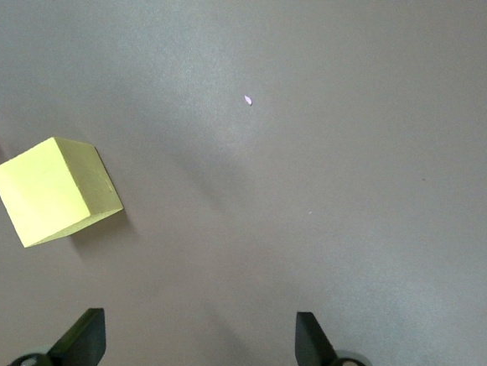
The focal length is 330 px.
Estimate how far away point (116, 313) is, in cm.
30.0
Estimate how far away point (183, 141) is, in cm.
28.0
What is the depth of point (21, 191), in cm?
23.8
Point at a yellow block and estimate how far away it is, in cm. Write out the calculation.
Location: (55, 189)
Endpoints: (7, 211), (103, 165)
Size in the image = sqrt((103 - 7)^2 + (211 - 165)^2) = 106 px
True size: about 8.1 cm
Depth = focal length * true size / size in the image = 330 * 8.1 / 106 = 25.2 cm
